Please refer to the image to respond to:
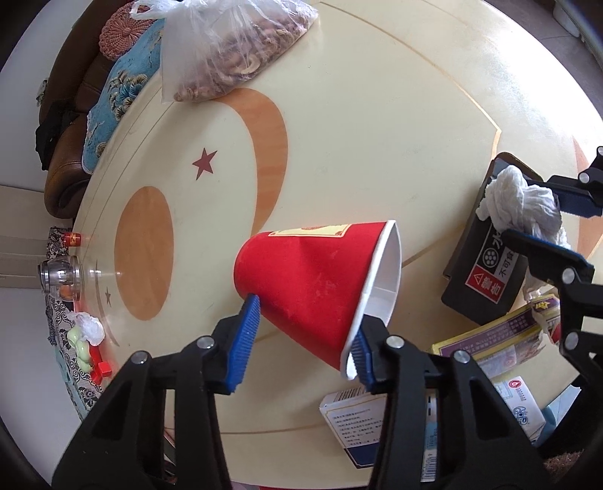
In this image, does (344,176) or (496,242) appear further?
(344,176)

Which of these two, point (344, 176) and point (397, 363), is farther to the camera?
point (344, 176)

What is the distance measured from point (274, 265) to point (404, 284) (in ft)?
0.299

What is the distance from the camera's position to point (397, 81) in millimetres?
151

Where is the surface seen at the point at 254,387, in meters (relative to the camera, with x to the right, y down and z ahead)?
(-0.046, 0.140, 0.189)

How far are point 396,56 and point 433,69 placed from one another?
1.47 inches

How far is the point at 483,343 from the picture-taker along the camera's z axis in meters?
0.083

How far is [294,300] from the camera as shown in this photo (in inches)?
4.07

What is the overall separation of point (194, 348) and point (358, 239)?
3.07 inches

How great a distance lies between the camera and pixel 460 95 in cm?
12.9

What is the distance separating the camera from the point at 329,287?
0.310 feet

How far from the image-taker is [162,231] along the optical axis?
250mm

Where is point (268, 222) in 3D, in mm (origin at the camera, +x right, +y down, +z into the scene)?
(-27, -16, 190)

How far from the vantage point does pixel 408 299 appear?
0.145m

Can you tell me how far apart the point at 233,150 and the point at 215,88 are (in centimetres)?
9.6

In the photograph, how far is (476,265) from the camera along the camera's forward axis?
10.6cm

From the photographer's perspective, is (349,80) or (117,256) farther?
(117,256)
